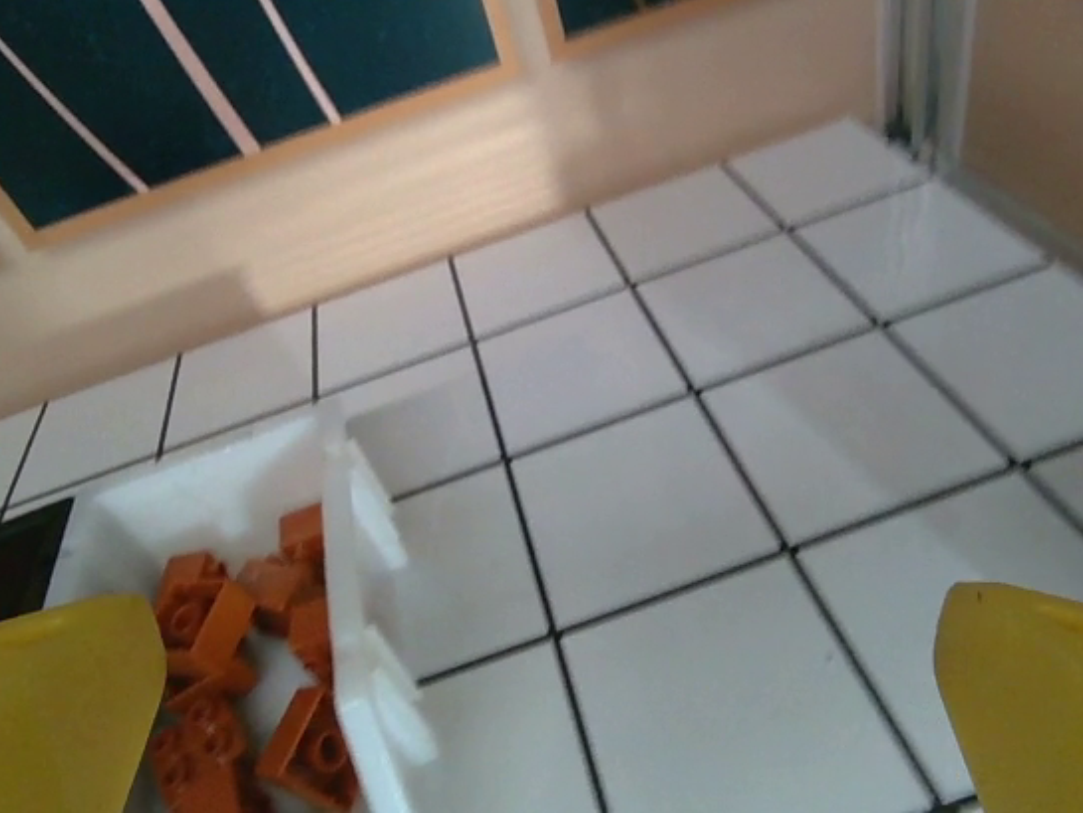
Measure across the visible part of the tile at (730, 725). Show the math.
True size ≈ 9.5 cm
Endpoints: (600, 772), (857, 681)
Size in the image = √((857 - 600)² + (772 - 681)²) = 273 px
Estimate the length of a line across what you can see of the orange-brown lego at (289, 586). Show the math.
True size ≈ 2.4 cm
Endpoints: (257, 601), (313, 576)
Size in the image = √((313 - 257)² + (601 - 576)²) = 61 px
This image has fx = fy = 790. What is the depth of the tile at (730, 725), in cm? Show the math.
Distance = focal length · true size / size in the image = 790 · 9.5 / 273 = 27.5 cm
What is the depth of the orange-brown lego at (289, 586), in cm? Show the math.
Distance = focal length · true size / size in the image = 790 · 2.4 / 61 = 31.1 cm
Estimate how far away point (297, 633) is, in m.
0.31
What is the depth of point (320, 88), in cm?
47.3
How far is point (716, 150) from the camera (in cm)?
55.4
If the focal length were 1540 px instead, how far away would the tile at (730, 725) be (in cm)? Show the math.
Distance = focal length · true size / size in the image = 1540 · 9.5 / 273 = 53.6 cm
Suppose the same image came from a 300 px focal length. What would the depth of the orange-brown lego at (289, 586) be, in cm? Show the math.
Distance = focal length · true size / size in the image = 300 · 2.4 / 61 = 11.8 cm
